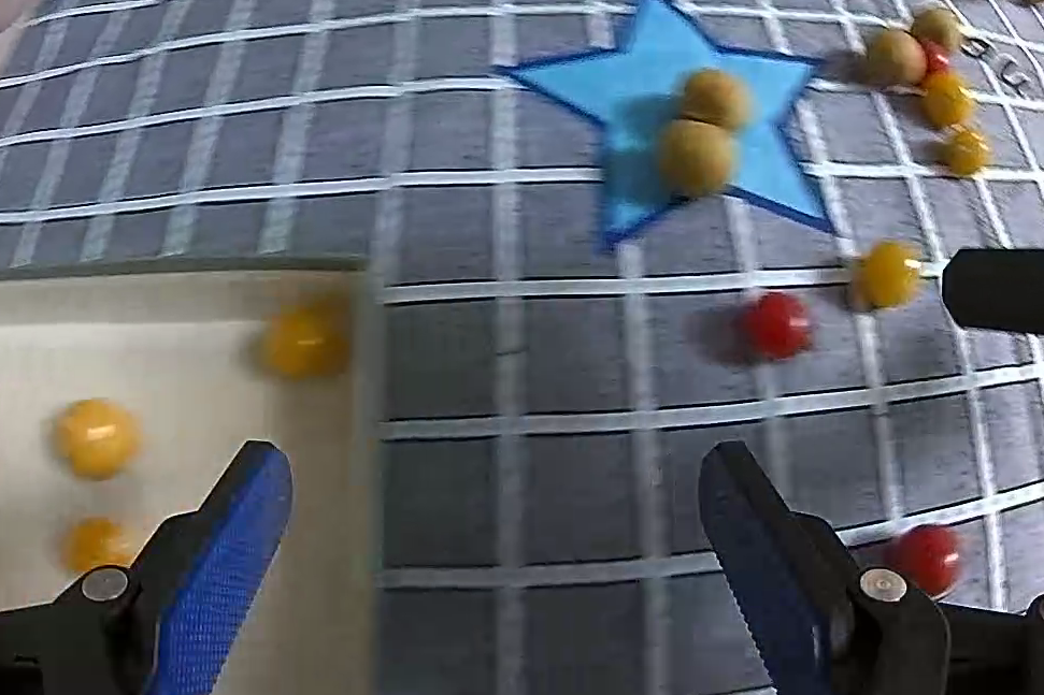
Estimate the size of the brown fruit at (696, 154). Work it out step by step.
Actual size ≈ 2.4 cm
Opposite edges: (696, 120), (696, 197)
Size in the image = 197 − 120 = 77 px
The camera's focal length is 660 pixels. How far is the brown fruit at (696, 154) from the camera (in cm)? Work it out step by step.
Distance = focal length × actual size / size in the image = 660 × 2.4 / 77 = 20.6 cm
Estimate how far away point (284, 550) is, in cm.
16.8
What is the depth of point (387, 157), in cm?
22.9
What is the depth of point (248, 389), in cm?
19.0
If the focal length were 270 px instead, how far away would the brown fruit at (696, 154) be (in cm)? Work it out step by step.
Distance = focal length × actual size / size in the image = 270 × 2.4 / 77 = 8.4 cm
